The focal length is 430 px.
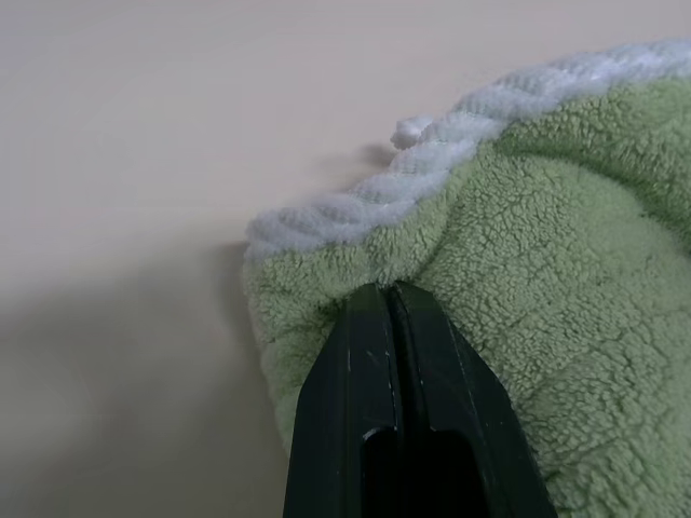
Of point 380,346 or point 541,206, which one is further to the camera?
point 541,206

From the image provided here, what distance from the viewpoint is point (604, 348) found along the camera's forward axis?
7.6cm

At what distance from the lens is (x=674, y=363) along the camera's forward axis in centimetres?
7.3

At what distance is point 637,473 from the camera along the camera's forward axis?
62 millimetres

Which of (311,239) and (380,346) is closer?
(380,346)

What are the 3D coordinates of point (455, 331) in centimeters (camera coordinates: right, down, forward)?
(1.8, 1.2, 7.0)

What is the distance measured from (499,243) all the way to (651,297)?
3.1 cm

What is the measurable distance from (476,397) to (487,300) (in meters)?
0.026

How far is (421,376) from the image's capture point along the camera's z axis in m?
0.065

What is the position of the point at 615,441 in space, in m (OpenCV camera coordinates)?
(0.041, 0.028, 0.064)

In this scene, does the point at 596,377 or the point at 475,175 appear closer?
the point at 596,377

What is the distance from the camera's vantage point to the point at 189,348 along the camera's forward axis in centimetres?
10.2

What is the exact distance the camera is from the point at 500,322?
3.21 inches

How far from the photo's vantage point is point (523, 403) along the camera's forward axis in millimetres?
73

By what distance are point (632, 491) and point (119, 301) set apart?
0.367 feet

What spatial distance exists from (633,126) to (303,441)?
3.37 inches

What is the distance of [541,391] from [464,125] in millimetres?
56

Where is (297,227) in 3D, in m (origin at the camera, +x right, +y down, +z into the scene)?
(-0.011, -0.008, 0.094)

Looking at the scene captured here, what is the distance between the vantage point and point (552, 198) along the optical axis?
94mm

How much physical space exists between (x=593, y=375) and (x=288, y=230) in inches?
2.56

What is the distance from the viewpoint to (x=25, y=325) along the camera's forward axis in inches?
4.11
